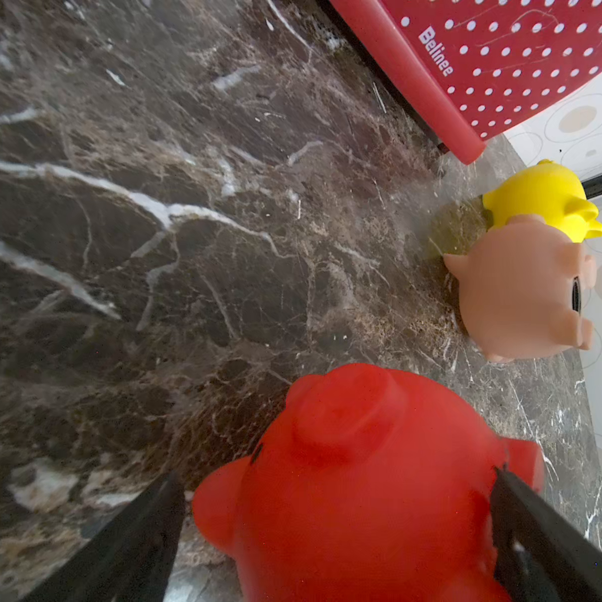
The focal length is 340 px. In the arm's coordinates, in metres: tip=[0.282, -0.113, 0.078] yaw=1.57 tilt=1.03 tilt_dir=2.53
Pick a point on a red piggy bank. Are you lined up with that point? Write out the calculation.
Red piggy bank: pixel (350, 512)
Spot straight below the gripper: (334, 491)
Offset right in the image ≈ -0.003 m
Offset up in the image ≈ -0.003 m
Image right, in the arm's axes = (cos(yaw), sin(yaw)) = (cos(1.57), sin(1.57)) = (0.001, 1.000)
Image up, in the arm's axes = (-sin(yaw), cos(yaw)) = (-1.000, 0.001)
Move = offset right × image right + offset up × image up = -0.003 × (0.001, 1.000) + (-0.003) × (-1.000, 0.001) = (0.003, -0.003) m
Goal = tip + move = (0.282, -0.113) + (0.003, -0.003) = (0.285, -0.116) m
Distance to move = √(0.003² + (-0.003)²) = 0.004 m
Lined up (within 0.02 m)? 0.004 < 0.02, so yes
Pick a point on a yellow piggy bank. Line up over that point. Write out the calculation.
Yellow piggy bank: pixel (545, 189)
Spot straight below the gripper: (334, 491)
Offset right in the image ≈ 0.335 m
Offset up in the image ≈ 0.252 m
Image right, in the arm's axes = (cos(yaw), sin(yaw)) = (cos(1.57), sin(1.57)) = (0.001, 1.000)
Image up, in the arm's axes = (-sin(yaw), cos(yaw)) = (-1.000, 0.001)
Move = offset right × image right + offset up × image up = 0.335 × (0.001, 1.000) + 0.252 × (-1.000, 0.001) = (-0.252, 0.335) m
Goal = tip + move = (0.282, -0.113) + (-0.252, 0.335) = (0.030, 0.222) m
Distance to move = √((-0.252)² + 0.335²) = 0.419 m
Already lined up (within 0.02 m)? 0.419 ≥ 0.02, so no
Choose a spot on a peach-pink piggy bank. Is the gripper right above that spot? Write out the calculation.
Peach-pink piggy bank: pixel (524, 272)
Spot straight below the gripper: (334, 491)
Offset right in the image ≈ 0.209 m
Offset up in the image ≈ 0.121 m
Image right, in the arm's axes = (cos(yaw), sin(yaw)) = (cos(1.57), sin(1.57)) = (0.001, 1.000)
Image up, in the arm's axes = (-sin(yaw), cos(yaw)) = (-1.000, 0.001)
Move = offset right × image right + offset up × image up = 0.209 × (0.001, 1.000) + 0.121 × (-1.000, 0.001) = (-0.121, 0.209) m
Goal = tip + move = (0.282, -0.113) + (-0.121, 0.209) = (0.161, 0.096) m
Distance to move = √((-0.121)² + 0.209²) = 0.241 m
Lined up (within 0.02 m)? 0.241 ≥ 0.02, so no
